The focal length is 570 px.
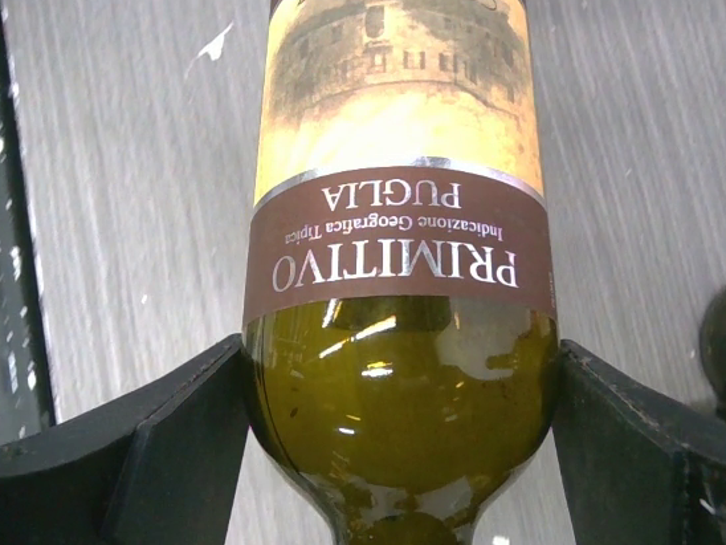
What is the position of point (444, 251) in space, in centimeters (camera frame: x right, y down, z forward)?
(1.5, -0.4, 10.6)

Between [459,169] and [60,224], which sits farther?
[60,224]

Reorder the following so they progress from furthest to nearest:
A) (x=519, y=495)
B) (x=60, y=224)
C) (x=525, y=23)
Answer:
(x=60, y=224)
(x=519, y=495)
(x=525, y=23)

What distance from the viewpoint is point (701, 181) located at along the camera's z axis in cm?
28.0

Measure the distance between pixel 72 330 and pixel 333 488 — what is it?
0.710 feet

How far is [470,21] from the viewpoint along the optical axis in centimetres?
12.6

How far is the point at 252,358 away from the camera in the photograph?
120 mm

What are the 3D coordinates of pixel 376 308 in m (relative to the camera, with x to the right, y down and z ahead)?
(0.003, 0.006, 0.104)

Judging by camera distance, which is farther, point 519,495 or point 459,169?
point 519,495

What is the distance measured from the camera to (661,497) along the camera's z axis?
0.076 meters

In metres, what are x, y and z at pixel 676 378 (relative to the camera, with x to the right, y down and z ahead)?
(0.154, 0.052, 0.268)

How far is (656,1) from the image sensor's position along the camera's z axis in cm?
29.2

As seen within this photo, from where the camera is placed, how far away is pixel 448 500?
10.6cm

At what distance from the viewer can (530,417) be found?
4.38 inches

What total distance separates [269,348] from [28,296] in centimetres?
21.8

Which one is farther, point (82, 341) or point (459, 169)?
point (82, 341)

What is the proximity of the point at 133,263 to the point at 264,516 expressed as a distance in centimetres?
13.4

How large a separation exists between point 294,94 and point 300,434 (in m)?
0.072

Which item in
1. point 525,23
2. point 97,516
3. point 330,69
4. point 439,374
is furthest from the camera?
point 525,23

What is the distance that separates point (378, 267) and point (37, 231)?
24.0 centimetres

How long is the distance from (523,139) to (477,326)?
0.047 meters

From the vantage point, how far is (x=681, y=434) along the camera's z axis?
0.263ft

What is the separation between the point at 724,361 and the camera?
25.1 centimetres
